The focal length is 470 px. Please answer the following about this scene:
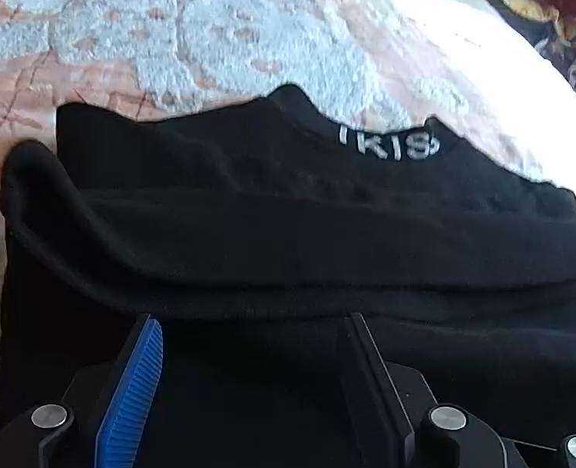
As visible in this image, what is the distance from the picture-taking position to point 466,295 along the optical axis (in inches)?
8.79

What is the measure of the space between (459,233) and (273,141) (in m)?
0.119

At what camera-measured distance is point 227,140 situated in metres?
0.264

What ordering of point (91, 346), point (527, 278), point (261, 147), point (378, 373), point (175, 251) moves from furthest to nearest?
1. point (261, 147)
2. point (527, 278)
3. point (175, 251)
4. point (91, 346)
5. point (378, 373)

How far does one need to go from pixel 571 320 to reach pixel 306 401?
6.91 inches

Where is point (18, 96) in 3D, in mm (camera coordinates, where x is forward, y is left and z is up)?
(251, 166, 85)

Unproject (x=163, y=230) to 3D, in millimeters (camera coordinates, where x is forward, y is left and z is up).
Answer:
(186, 50, 1)

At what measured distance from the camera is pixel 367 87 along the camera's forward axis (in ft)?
1.326

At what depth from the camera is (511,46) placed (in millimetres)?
719

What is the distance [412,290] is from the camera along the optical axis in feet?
0.695

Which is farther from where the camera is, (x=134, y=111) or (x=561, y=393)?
(x=134, y=111)

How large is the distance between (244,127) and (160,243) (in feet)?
0.382

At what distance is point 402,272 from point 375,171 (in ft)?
0.334

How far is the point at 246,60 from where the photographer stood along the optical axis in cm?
36.4

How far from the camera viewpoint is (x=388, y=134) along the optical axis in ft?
1.076

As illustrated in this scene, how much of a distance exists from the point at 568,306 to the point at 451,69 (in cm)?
36.6

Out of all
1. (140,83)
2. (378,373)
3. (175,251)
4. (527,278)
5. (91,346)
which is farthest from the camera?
(140,83)

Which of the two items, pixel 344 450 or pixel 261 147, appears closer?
pixel 344 450

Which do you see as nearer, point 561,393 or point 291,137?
point 561,393

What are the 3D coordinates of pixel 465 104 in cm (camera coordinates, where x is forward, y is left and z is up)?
(45.9, -18.7, 13.2)

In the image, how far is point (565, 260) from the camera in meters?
0.254

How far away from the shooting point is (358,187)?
0.274 m

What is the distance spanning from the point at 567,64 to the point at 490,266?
1529mm
